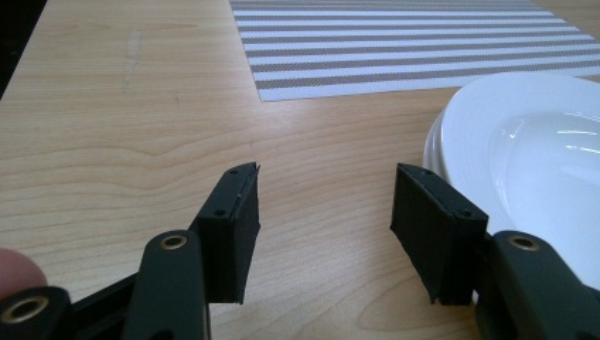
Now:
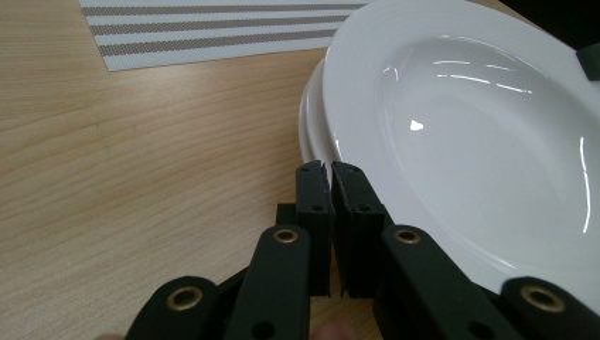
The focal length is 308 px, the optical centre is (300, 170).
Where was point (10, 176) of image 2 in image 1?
[195, 175]
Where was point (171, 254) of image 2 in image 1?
[299, 256]
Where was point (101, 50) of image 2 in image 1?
[257, 84]
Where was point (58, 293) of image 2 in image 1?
hidden
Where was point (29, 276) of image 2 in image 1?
hidden
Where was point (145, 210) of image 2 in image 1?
[281, 216]
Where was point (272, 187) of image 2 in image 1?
[387, 215]
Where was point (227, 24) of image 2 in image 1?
[355, 64]
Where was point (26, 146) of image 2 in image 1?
[205, 155]
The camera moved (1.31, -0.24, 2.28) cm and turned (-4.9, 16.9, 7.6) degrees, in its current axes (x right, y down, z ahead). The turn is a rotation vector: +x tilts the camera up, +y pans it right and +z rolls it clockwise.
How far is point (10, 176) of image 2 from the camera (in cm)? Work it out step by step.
Match in image 1: (195, 175)
Lens distortion: small
With the camera's turn undone = (195, 175) rotated by (4.9, -16.9, -7.6) degrees = (79, 170)
Parallax in x = 79 - 10 = 69 px
Pixels from centre = 79 - 300 = -221 px
Depth = (focal length * move right - pixels from centre * move ahead) / parallax = (308 * 1.31 - (-221) * 2.28) / 69 = (403.48 - (-503.88)) / 69 = 907.36 / 69 = 13.2 cm
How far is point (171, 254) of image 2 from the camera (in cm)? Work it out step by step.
Match in image 1: (299, 256)
Lens distortion: small
With the camera's turn undone = (299, 256) rotated by (4.9, -16.9, -7.6) degrees = (217, 236)
Parallax in x = 217 - 171 = 46 px
Pixels from centre = 217 - 300 = -83 px
Depth = (focal length * move right - pixels from centre * move ahead) / parallax = (308 * 1.31 - (-83) * 2.28) / 46 = (403.48 - (-189.24)) / 46 = 592.72 / 46 = 12.9 cm
